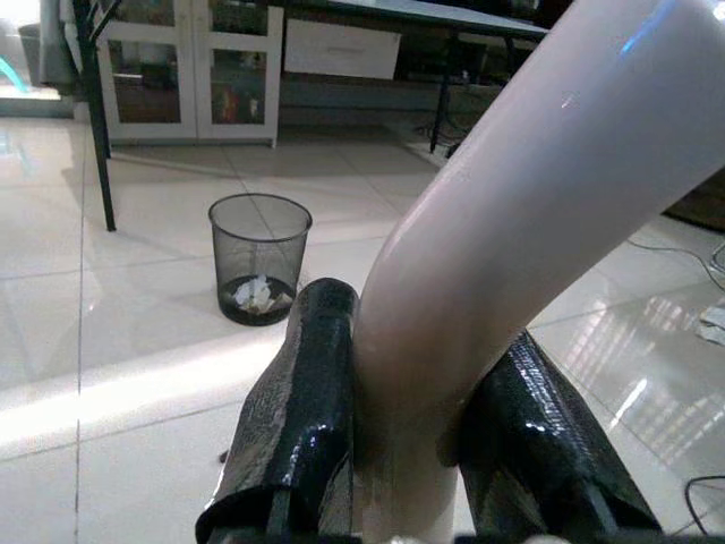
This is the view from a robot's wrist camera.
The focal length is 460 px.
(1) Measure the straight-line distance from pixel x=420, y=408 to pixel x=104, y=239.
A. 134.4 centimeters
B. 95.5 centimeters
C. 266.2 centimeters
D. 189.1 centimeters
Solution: A.
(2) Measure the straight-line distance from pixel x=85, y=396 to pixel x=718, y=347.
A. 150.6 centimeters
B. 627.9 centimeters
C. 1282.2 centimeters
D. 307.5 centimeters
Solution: A.
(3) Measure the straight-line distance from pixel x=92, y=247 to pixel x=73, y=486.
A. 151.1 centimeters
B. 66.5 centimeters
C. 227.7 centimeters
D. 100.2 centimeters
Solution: B.
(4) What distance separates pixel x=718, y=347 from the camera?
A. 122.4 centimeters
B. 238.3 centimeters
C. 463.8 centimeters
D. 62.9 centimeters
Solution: A.
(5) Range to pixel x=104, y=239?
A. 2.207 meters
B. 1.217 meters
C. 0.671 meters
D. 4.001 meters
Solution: B.
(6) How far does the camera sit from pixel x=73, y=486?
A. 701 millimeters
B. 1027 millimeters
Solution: A.
